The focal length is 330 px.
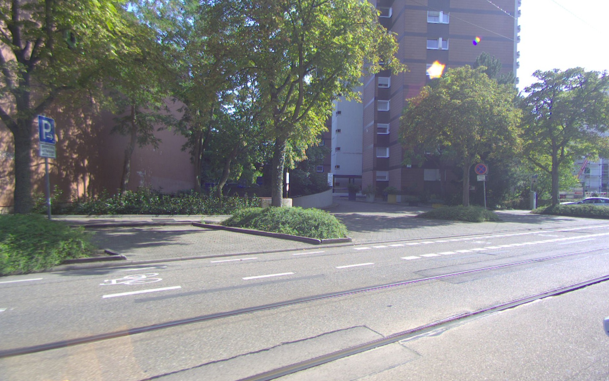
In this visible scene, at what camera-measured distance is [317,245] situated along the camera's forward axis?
357 inches

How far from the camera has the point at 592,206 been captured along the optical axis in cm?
2330

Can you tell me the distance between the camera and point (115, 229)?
10392mm

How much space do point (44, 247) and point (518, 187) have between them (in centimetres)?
4247

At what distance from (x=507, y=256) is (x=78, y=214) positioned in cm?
1510

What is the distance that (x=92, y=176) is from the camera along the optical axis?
743 inches

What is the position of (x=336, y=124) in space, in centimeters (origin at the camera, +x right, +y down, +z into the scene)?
(503, -1003, 5148)

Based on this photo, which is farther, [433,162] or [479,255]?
[433,162]

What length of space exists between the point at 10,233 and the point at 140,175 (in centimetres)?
2056

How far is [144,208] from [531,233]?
53.3 ft

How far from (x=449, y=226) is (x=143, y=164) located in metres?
22.7

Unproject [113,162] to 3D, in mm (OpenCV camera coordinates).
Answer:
(-12445, -1767, 21176)

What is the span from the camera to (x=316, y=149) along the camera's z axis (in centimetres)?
2923

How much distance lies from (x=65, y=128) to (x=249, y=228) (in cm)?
1224

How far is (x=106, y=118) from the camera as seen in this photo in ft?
66.1

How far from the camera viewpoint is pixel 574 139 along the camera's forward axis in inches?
1013

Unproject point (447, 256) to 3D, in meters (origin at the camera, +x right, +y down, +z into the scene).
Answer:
(3.23, 1.43, 7.34)

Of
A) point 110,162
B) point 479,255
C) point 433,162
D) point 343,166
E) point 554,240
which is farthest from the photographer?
point 343,166

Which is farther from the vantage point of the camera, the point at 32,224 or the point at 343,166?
the point at 343,166

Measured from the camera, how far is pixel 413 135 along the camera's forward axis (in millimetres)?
20826

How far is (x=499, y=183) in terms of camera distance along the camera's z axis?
1109 inches

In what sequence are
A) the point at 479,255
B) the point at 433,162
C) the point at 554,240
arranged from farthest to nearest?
the point at 433,162
the point at 554,240
the point at 479,255

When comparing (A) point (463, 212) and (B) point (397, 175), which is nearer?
(A) point (463, 212)
